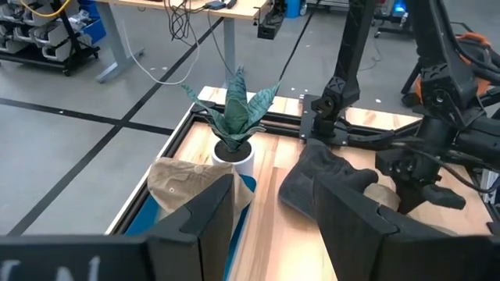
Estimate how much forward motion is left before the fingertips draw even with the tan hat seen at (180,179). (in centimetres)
30.5 cm

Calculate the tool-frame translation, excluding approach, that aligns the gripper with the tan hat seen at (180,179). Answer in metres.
left: 0.140 m, down: 0.159 m

